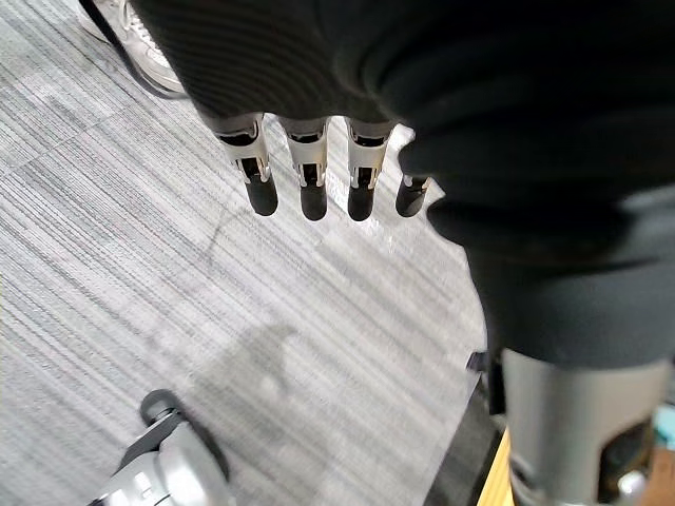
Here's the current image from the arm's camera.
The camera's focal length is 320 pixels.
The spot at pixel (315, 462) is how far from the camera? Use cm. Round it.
55 cm
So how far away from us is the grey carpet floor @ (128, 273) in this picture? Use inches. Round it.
20 in
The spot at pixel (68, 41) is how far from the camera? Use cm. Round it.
57 cm
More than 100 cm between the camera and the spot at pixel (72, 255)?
no
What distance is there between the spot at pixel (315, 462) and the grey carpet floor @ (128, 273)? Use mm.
448 mm
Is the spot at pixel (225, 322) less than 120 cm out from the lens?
yes
